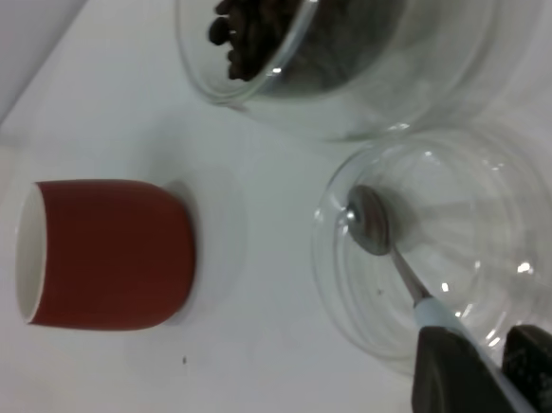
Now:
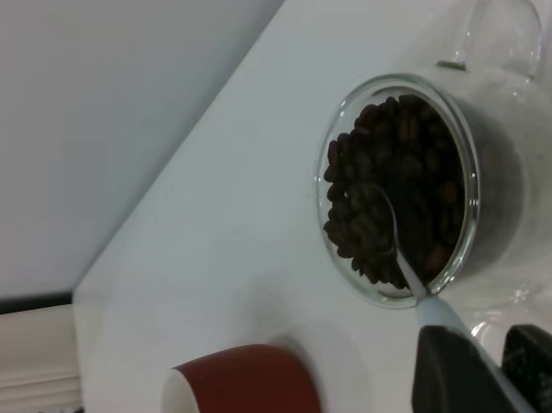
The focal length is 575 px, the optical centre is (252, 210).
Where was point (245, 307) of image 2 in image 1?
[145, 149]
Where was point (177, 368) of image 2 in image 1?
[38, 184]
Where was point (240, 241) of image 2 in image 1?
[153, 73]
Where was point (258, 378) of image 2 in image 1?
[128, 211]
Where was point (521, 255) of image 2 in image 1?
[431, 82]
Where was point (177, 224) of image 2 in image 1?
[98, 55]
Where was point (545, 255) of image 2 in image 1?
[458, 81]
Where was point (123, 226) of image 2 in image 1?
[50, 59]
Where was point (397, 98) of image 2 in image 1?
out of view
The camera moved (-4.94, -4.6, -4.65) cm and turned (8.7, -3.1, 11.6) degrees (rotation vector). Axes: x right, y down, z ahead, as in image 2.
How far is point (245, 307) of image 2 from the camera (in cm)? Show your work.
In image 1: (145, 149)
Lens distortion: small
With the camera's turn undone = (145, 149) rotated by (-8.7, 3.1, -11.6) degrees = (176, 256)
Parallax in x = 176 - 245 = -69 px
Pixels from centre = 176 - 252 = -76 px
Depth = (focal length × move right - pixels from centre × move ahead) / parallax = (575 × (-4.94) - (-76) × (-4.65)) / (-69) = (-2840.5 - 353.4) / (-69) = -3193.9 / (-69) = 46.3 cm
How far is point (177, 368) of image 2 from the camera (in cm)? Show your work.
In image 1: (38, 184)
Lens distortion: small
With the camera's turn undone = (38, 184) rotated by (-8.7, 3.1, -11.6) degrees = (79, 311)
Parallax in x = 79 - 177 = -98 px
Pixels from centre = 79 - 252 = -173 px
Depth = (focal length × move right - pixels from centre × move ahead) / parallax = (575 × (-4.94) - (-173) × (-4.65)) / (-98) = (-2840.5 - 804.45) / (-98) = -3644.95 / (-98) = 37.2 cm
